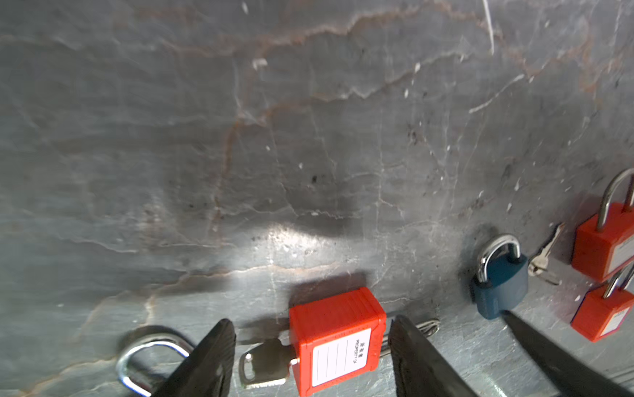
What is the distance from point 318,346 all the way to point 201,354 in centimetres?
5.5

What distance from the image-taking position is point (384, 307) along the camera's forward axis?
152mm

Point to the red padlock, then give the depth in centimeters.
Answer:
[336, 342], 11.6 centimeters

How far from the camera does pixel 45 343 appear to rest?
0.09 metres

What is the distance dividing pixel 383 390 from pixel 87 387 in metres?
0.18

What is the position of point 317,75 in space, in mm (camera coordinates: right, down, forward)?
(0, -41, 87)

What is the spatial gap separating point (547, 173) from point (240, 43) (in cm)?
18.7

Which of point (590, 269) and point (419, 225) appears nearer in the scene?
point (419, 225)

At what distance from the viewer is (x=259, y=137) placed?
0.290ft

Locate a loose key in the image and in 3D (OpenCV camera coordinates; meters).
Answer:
(543, 257), at (0.172, 0.042, 0.189)

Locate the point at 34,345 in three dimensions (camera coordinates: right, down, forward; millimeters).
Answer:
(-107, 52, 91)

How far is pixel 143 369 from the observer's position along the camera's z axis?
0.11 m

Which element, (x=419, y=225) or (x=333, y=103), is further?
(x=419, y=225)

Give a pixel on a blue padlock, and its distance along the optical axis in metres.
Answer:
(501, 286), 0.159 metres

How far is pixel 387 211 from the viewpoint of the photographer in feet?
0.40

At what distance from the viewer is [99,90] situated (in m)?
0.07

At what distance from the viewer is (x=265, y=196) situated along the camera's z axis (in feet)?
0.32

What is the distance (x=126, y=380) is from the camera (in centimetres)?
10.5

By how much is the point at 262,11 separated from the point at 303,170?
5.1 centimetres
